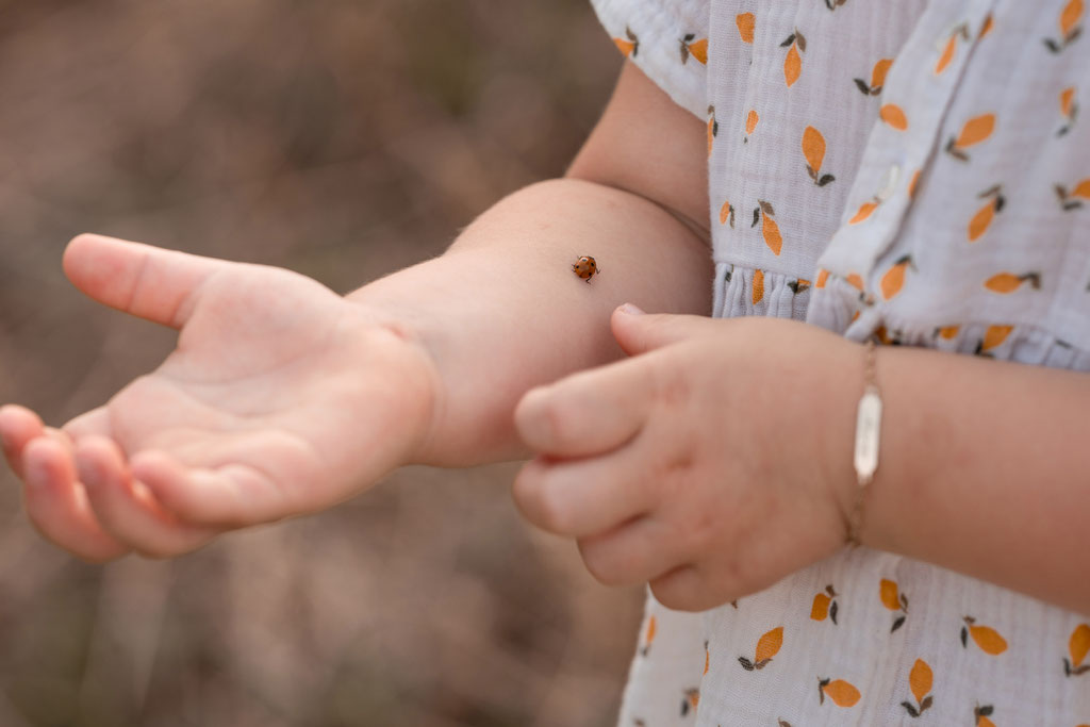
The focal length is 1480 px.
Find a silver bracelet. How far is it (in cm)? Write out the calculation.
Position in the image: (865, 440)
Edges: (855, 544), (872, 342)
Apparent size = √((872 − 855)² + (544 − 342)²) = 203 px
Real size ≈ 4.4 cm
Depth = focal length × real size / apparent size = 1480 × 4.4 / 203 = 32.1 cm
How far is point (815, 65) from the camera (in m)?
0.358
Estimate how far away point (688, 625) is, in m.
0.435
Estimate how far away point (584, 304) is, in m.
0.377
